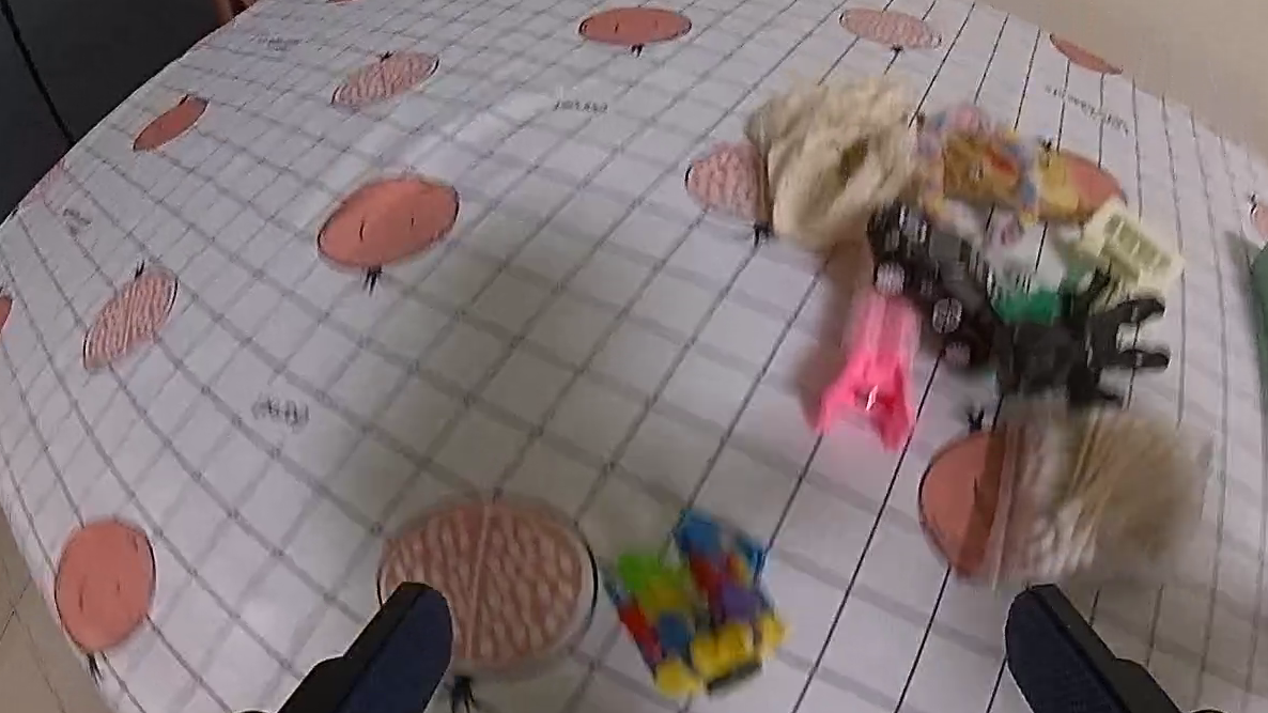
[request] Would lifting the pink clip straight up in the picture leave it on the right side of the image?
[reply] yes
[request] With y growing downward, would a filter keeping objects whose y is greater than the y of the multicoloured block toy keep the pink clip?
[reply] no
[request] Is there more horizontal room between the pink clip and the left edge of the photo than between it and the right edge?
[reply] yes
